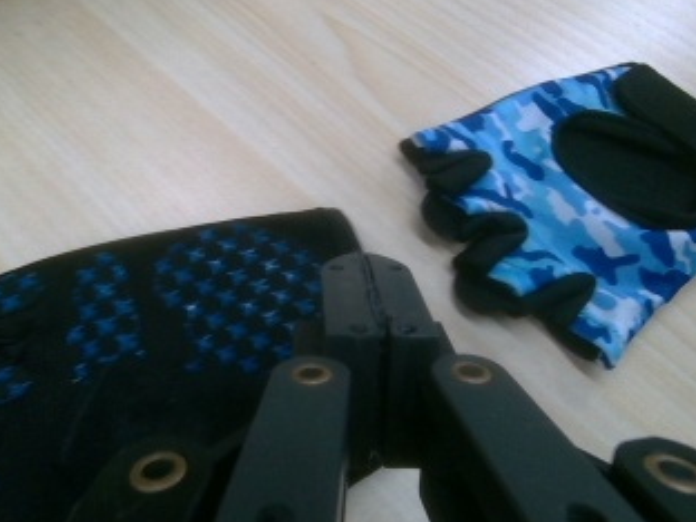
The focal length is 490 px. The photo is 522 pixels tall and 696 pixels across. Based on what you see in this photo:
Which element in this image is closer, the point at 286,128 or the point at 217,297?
the point at 217,297

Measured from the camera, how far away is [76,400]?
0.369 feet

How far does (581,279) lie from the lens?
14.3 cm

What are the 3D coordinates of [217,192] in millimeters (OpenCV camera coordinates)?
(-42, -22, 153)

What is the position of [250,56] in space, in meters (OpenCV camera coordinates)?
(-0.037, -0.078, 0.182)

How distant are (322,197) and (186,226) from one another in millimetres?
44

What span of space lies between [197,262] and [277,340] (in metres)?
0.039

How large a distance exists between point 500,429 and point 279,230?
0.095 metres

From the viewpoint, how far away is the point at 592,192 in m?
0.159

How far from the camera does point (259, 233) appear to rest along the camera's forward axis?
0.141 meters

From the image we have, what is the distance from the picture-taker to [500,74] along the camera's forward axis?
196mm

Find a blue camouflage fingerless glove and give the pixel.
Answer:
(605, 181)

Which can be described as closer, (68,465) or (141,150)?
(68,465)

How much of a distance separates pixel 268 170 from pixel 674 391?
138 mm

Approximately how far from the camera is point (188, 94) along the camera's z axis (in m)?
0.170

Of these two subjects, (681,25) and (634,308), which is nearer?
(634,308)

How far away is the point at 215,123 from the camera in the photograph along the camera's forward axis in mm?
165

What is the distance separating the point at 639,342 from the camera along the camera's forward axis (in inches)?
5.91
